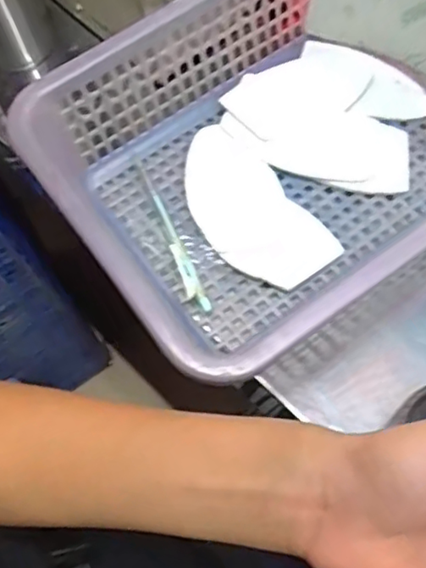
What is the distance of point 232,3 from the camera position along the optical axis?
43.0 cm

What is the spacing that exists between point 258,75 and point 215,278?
0.547 feet

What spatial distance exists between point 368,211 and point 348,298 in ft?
0.423

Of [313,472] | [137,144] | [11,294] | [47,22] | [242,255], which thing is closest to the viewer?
[313,472]

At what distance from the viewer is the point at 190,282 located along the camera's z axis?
0.408m

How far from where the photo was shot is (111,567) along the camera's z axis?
317 millimetres

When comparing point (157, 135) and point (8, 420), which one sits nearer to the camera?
point (8, 420)

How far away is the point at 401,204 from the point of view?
43.2 cm

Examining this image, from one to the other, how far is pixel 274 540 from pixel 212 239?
0.762ft

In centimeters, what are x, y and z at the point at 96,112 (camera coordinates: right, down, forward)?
(-8.1, -11.9, 42.8)

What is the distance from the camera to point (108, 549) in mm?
322

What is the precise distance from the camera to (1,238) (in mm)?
721

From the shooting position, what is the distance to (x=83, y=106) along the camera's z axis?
419mm

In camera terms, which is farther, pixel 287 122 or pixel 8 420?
pixel 287 122

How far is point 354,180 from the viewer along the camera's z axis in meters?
0.437

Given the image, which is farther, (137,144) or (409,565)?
(137,144)

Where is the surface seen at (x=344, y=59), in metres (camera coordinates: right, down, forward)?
(0.102, -0.173, 0.473)

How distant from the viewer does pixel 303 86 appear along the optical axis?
1.530 ft

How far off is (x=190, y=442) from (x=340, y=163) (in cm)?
26.5

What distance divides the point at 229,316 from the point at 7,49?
27.7 centimetres

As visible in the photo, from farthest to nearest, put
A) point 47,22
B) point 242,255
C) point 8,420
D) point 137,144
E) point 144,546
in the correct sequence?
point 47,22 → point 137,144 → point 242,255 → point 144,546 → point 8,420

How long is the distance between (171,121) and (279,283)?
6.23 inches

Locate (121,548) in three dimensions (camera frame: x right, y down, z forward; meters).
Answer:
(-0.051, 0.147, 0.325)
